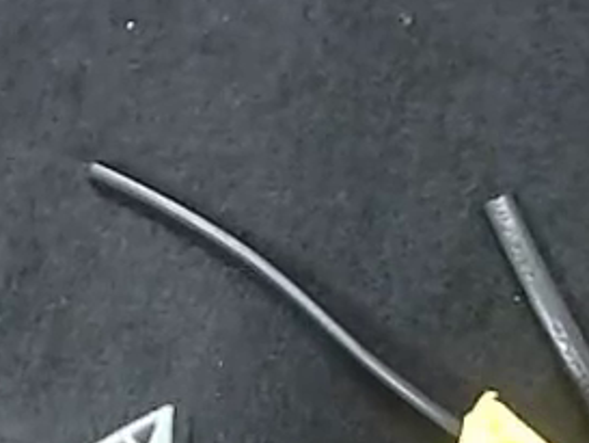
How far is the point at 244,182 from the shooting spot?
0.16 m

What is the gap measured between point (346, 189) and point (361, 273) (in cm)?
1.4

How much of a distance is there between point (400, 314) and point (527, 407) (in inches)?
0.94

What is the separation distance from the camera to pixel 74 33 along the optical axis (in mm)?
164

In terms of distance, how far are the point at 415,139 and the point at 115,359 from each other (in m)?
0.06

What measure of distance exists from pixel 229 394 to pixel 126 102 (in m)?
0.05

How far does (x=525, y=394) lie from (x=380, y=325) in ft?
0.08

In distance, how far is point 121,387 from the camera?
0.15 meters

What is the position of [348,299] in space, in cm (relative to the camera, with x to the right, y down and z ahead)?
(0.9, 1.2, 15.6)

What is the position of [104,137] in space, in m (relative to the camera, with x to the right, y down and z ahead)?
(-0.031, -0.014, 0.161)

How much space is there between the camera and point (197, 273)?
0.517ft

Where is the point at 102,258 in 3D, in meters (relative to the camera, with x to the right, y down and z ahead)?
(-0.031, 0.006, 0.159)

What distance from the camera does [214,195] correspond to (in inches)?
6.27

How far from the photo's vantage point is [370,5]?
0.533 feet

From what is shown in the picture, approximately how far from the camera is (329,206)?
0.16 metres

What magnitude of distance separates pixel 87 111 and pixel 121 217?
1.9cm

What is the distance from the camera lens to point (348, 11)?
0.16 m

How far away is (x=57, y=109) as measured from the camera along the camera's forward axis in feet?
0.53
